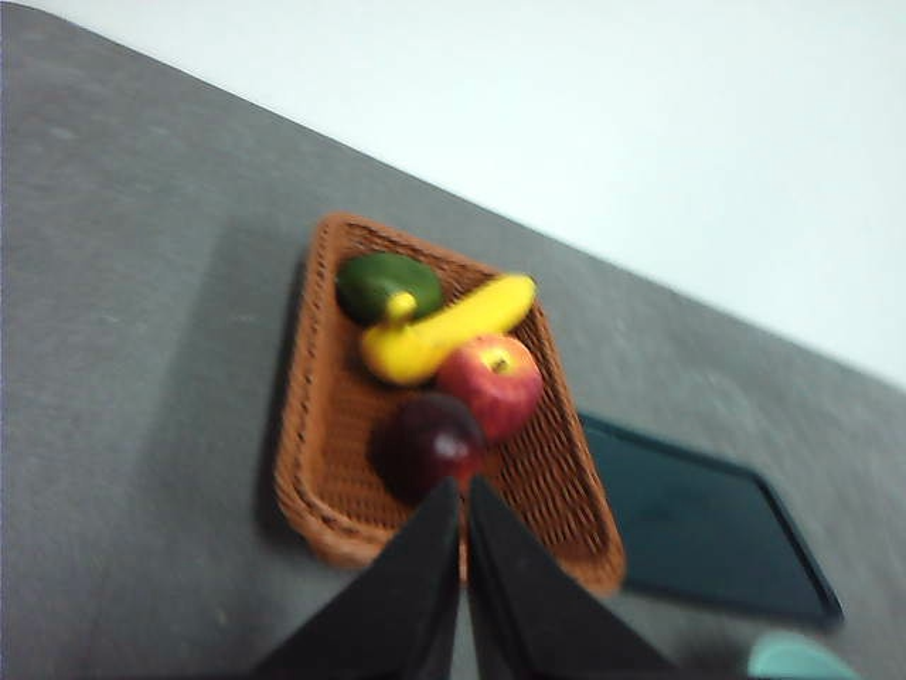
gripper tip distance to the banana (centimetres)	27.7
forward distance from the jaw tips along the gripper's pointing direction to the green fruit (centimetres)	34.0
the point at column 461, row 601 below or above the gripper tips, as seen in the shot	below
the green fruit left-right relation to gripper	left
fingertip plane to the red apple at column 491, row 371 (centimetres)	27.2
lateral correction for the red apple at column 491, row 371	right
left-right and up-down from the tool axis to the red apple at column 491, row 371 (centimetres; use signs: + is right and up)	(1.7, -9.1)
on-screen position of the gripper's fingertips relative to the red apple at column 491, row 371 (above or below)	below
